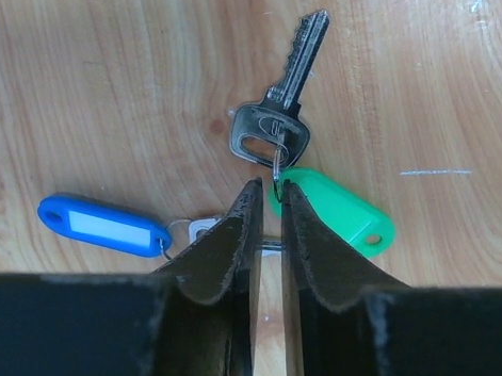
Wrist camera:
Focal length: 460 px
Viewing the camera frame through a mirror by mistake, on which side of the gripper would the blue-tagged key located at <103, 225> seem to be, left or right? Right.
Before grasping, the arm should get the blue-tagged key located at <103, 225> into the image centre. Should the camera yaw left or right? Left.
